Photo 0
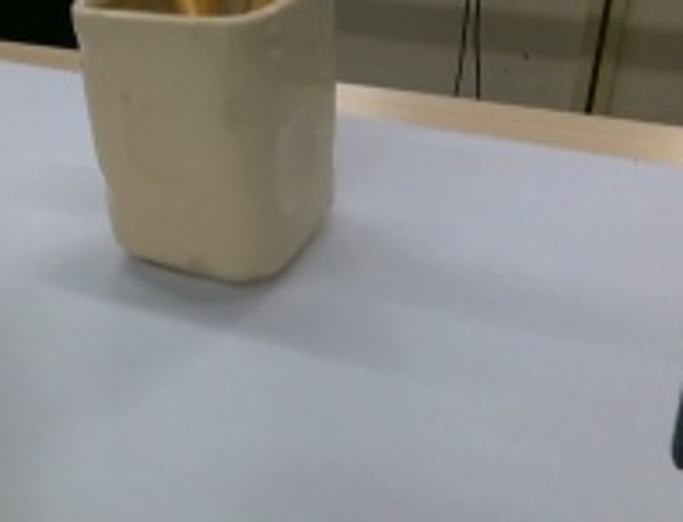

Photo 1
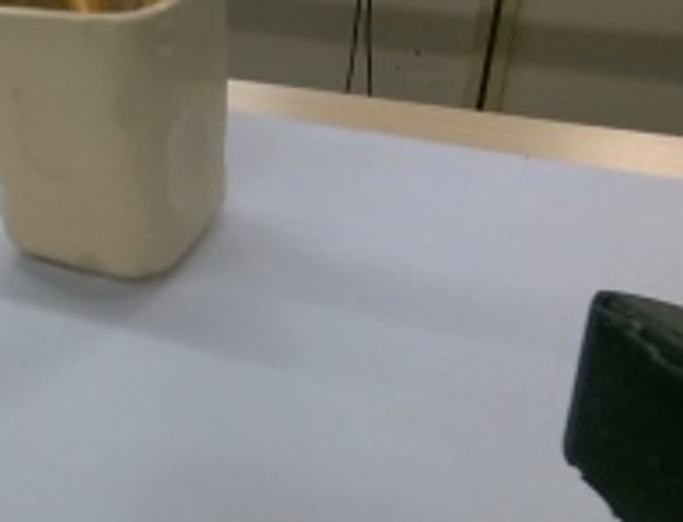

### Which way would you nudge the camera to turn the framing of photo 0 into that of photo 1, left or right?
right

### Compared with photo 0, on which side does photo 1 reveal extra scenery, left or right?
right

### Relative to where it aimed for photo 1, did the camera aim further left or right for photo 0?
left

